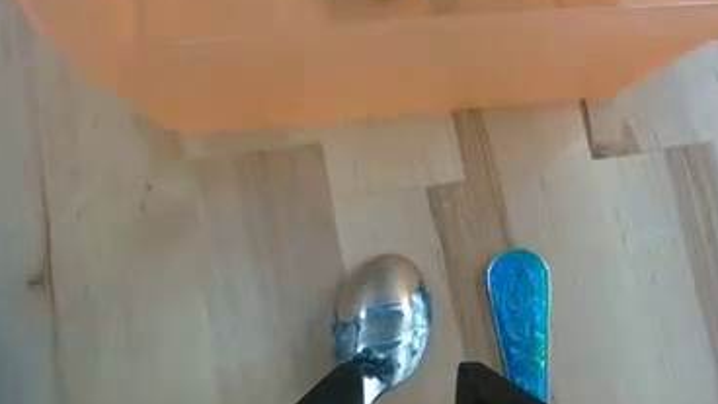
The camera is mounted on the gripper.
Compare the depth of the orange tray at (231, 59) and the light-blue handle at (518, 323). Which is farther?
light-blue handle

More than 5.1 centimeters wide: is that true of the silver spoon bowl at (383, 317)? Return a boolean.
false

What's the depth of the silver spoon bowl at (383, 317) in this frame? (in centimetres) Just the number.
19

